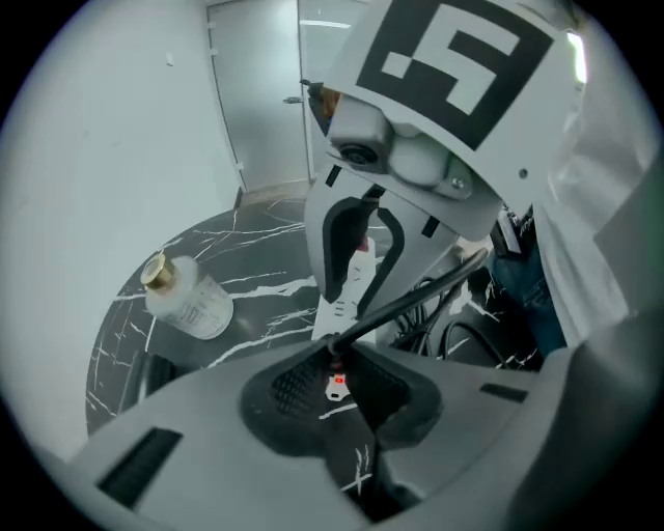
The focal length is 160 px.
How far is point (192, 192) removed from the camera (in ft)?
2.21

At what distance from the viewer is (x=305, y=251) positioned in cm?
22.4

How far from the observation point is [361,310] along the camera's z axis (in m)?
0.13

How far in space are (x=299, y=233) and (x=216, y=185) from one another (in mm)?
1297

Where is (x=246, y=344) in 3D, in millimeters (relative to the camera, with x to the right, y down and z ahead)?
(-89, 83, 142)

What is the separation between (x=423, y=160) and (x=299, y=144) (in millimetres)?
2060

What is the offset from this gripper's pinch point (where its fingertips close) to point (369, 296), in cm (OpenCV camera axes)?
(2.3, -3.0, 1.2)

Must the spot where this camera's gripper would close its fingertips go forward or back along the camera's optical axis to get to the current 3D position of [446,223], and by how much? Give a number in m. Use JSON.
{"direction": "back", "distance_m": 0.027}

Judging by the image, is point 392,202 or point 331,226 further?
point 331,226

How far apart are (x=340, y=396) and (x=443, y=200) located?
0.544 ft

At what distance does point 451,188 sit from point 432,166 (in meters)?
0.02

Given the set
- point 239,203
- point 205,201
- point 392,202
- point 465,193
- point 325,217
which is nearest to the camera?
point 465,193

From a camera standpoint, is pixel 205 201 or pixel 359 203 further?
pixel 205 201

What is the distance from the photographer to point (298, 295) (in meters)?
0.18

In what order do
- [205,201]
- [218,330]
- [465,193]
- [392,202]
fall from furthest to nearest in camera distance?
[205,201]
[218,330]
[392,202]
[465,193]

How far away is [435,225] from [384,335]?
0.12 meters

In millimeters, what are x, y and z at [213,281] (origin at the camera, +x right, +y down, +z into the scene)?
(-123, 16, 140)

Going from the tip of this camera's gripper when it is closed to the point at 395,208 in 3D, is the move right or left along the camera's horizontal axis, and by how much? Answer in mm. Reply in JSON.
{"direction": "right", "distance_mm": 35}

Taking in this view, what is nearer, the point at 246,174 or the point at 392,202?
the point at 392,202

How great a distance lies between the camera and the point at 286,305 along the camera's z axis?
0.564ft

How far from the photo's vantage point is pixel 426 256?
97 millimetres

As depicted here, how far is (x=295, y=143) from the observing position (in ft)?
4.98

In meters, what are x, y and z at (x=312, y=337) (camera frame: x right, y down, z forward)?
(-0.016, 0.059, 0.123)

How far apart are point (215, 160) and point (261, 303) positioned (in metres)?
1.51

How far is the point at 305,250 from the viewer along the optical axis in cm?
22.5

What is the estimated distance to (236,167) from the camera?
1.44m

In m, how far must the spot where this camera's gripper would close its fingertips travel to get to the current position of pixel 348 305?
0.04
